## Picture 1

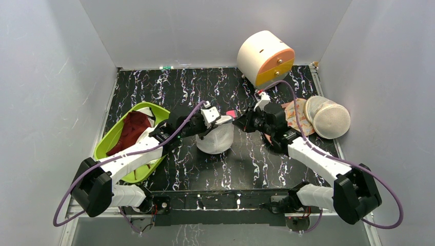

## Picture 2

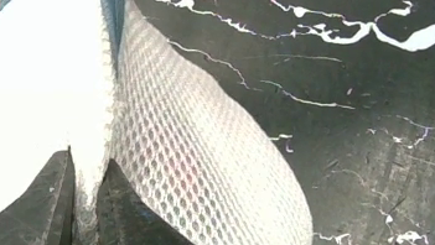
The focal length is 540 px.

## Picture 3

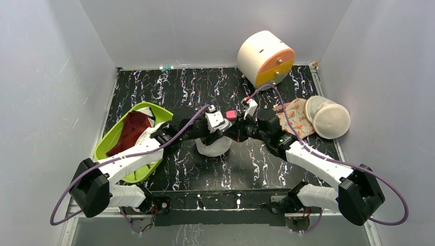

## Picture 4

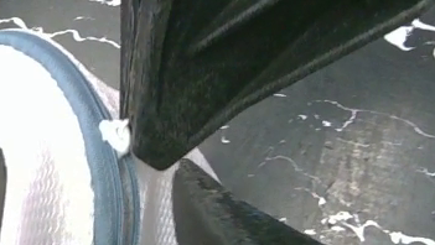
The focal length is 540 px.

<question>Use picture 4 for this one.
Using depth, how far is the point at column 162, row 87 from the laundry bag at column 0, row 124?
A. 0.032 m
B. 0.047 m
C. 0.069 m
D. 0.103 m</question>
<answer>C.</answer>
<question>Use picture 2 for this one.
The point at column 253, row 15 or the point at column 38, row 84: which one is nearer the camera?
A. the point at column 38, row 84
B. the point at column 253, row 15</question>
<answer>A.</answer>
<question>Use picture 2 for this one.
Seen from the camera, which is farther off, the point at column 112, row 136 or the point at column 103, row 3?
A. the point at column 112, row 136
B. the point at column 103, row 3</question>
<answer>B.</answer>
